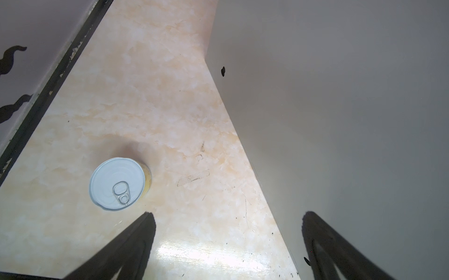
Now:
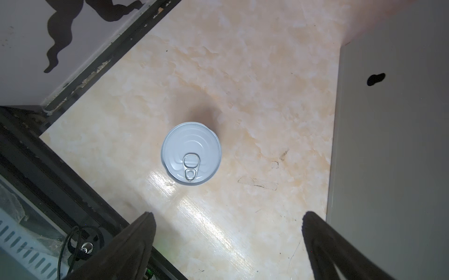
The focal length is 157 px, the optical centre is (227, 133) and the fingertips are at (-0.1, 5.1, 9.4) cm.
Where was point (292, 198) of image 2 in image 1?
[224, 173]
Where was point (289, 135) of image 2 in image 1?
[199, 131]
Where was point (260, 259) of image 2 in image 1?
[224, 233]
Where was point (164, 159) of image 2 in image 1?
[96, 200]
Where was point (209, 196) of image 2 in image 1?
[159, 211]
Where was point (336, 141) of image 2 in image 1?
[231, 118]
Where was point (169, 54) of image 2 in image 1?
[72, 122]
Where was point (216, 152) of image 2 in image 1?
[139, 171]
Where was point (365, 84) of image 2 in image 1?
[222, 76]
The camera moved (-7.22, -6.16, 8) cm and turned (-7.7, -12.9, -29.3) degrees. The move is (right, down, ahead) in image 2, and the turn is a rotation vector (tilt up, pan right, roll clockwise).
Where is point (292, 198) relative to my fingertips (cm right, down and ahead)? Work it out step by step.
Match in image 1: (224, 173)
Lens distortion: small
Without the rotation = (224, 173) rotated by (7.7, 12.9, 29.3) degrees = (244, 155)
Parallax in x = 244 − 292 = -48 px
Pixels from centre = 244 − 227 = 17 px
Depth = (focal length × move right − pixels from centre × move ahead) ÷ parallax = (157 × (-7.22) − 17 × 8) ÷ (-48) = (-1133.54 − 136) ÷ (-48) = -1269.54 ÷ (-48) = 26.4 cm
Right of the camera ≈ 11.0 cm
Down from the camera ≈ 10.4 cm
From the fingertips = (right, down, depth) − fingertips = (11.0, 10.4, 26.4) − (-0.1, 5.1, 9.4) = (11.1, 5.3, 17.0) cm
Is that point where the fingertips would close? no
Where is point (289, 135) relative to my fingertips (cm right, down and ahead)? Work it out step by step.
Match in image 1: (199, 131)
Lens distortion: small
Without the rotation = (199, 131) rotated by (7.7, 12.9, 29.3) degrees = (243, 106)
Parallax in x = 243 − 289 = -46 px
Pixels from centre = 243 − 227 = 16 px
Depth = (focal length × move right − pixels from centre × move ahead) ÷ parallax = (157 × (-7.22) − 16 × 8) ÷ (-46) = (-1133.54 − 128) ÷ (-46) = -1261.54 ÷ (-46) = 27.4 cm
Right of the camera = (x − centre x) × depth ÷ focal length = (289 − 227) × 27.4 ÷ 157 = 10.8 cm
Down from the camera = (y − centre y) × depth ÷ focal length = (135 − 133) × 27.4 ÷ 157 = 0.3 cm
From the fingertips = (right, down, depth) − fingertips = (10.8, 0.3, 27.4) − (-0.1, 5.1, 9.4) = (10.9, -4.8, 18.0) cm
Is that point where the fingertips would close? no
